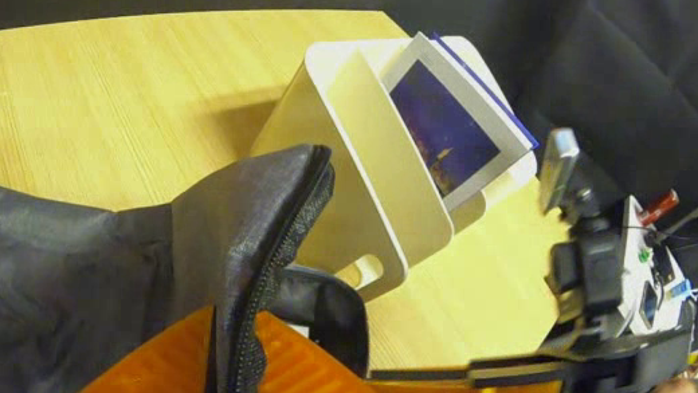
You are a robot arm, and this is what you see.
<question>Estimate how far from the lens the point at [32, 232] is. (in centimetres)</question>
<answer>28.8 centimetres</answer>
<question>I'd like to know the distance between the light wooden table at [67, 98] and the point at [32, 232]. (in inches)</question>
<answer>8.5 inches</answer>
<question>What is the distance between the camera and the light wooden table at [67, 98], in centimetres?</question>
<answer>40.7 centimetres</answer>
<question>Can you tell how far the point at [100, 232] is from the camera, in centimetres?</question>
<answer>32.4 centimetres</answer>
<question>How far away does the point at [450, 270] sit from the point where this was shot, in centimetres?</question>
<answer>59.4 centimetres</answer>
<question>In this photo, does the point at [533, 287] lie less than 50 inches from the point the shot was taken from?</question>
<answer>yes</answer>
